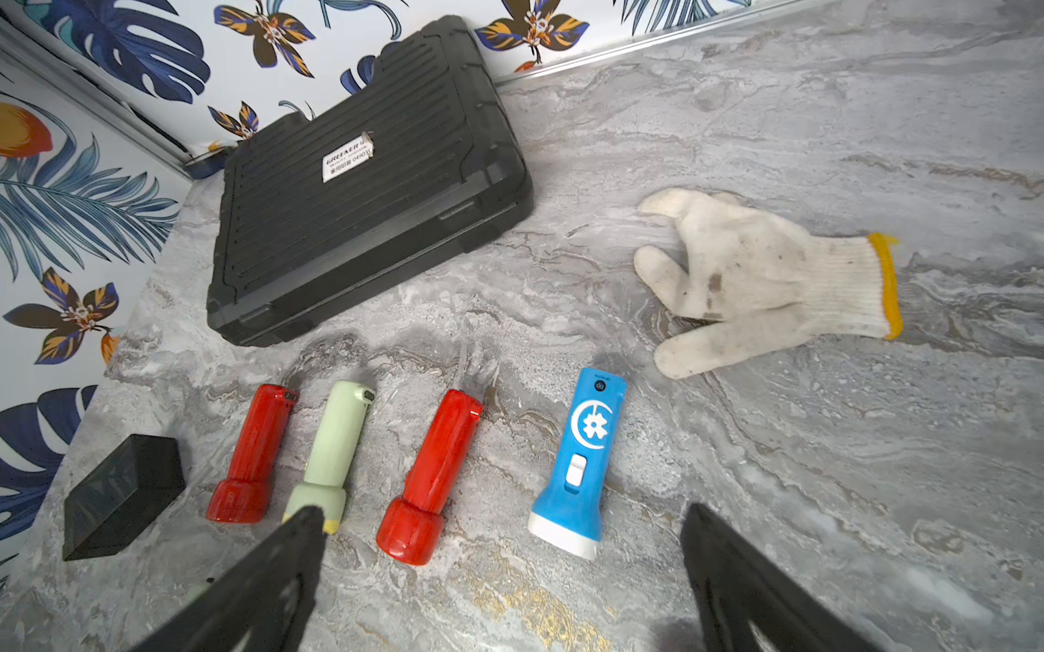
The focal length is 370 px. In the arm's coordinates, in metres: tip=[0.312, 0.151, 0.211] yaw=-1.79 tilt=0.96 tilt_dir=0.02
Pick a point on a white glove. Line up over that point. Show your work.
White glove: at (762, 275)
Spot straight below the gripper: (587, 518)
Gap right in the picture ≈ 0.140 m
Gap up in the picture ≈ 0.150 m
Picture right, in the arm's axes = (cos(yaw), sin(yaw)) = (cos(-1.79), sin(-1.79)) = (-0.217, -0.976)
Picture up, in the arm's axes = (-sin(yaw), cos(yaw)) = (0.976, -0.217)
Move = gap right * picture right + gap up * picture up = 0.140 * (-0.217, -0.976) + 0.150 * (0.976, -0.217) = (0.116, -0.169) m
Goal = tip + move = (0.312, 0.151) + (0.116, -0.169) = (0.428, -0.018) m
Length of the move = sqrt(0.116^2 + (-0.169)^2) = 0.205 m
Lined up before the move (within 0.02 m)? 0.205 >= 0.02, so no
